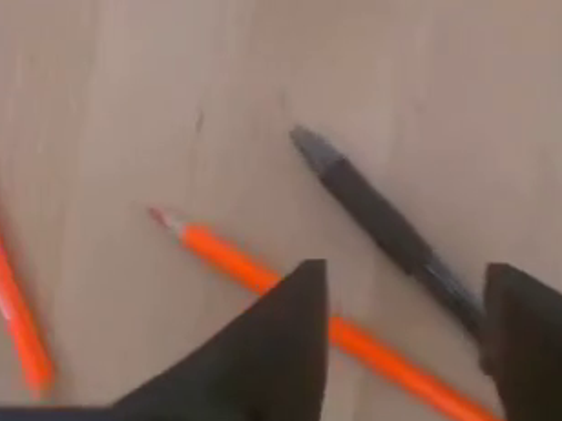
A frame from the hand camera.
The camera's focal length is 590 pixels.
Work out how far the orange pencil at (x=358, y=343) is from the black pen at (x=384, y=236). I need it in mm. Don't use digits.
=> thirty-three millimetres
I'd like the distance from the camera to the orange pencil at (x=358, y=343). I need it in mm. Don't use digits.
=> one hundred seventy-eight millimetres
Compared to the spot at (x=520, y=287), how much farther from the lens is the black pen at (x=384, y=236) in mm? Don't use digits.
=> eighty-four millimetres
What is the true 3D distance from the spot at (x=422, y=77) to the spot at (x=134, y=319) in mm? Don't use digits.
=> one hundred fifteen millimetres
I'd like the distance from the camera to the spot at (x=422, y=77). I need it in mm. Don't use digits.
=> one hundred eighty millimetres
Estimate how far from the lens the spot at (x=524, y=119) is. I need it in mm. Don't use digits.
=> one hundred seventy-six millimetres
